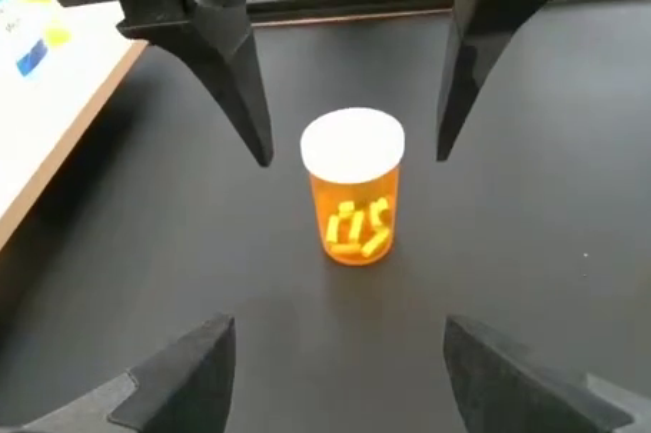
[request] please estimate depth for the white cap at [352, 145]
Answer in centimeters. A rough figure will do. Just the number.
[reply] 20
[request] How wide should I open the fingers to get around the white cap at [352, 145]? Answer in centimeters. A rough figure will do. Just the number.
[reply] 4
